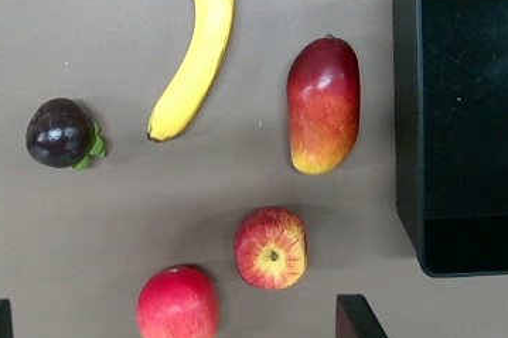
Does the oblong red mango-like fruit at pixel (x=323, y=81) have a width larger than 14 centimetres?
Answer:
No
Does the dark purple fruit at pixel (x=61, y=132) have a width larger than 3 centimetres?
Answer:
Yes
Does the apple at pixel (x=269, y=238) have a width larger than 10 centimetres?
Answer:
No
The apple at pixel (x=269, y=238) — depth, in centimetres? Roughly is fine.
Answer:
That's 47 centimetres.
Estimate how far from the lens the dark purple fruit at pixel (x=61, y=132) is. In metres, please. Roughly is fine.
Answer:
I'd say 0.47 metres.
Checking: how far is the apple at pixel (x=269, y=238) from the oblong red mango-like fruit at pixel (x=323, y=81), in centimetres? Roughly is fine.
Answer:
About 14 centimetres apart.
